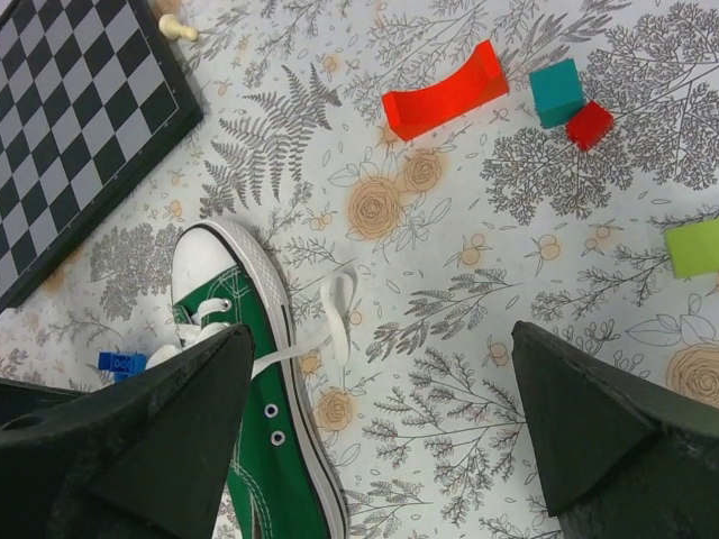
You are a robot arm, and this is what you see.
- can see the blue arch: 0
